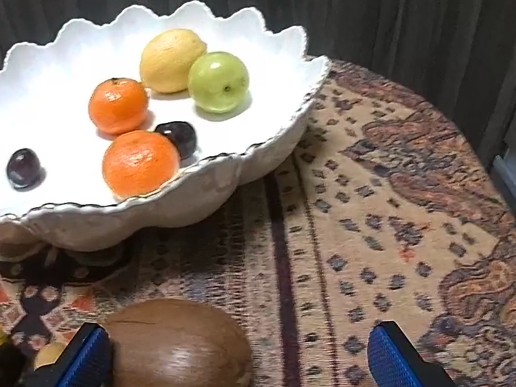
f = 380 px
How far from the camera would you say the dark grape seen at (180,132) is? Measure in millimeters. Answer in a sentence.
The camera sees the dark grape seen at (180,132) at a depth of 231 mm.
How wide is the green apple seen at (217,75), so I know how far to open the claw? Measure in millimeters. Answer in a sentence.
The width across the green apple seen at (217,75) works out to 44 mm.
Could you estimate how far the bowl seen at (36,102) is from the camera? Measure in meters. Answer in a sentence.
The range from the camera to the bowl seen at (36,102) is 0.284 m.
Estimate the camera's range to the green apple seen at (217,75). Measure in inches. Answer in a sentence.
The z-distance from the camera to the green apple seen at (217,75) is 10.0 in.
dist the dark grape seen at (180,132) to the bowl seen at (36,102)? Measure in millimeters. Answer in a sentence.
The straight-line distance between the dark grape seen at (180,132) and the bowl seen at (36,102) is 159 mm.
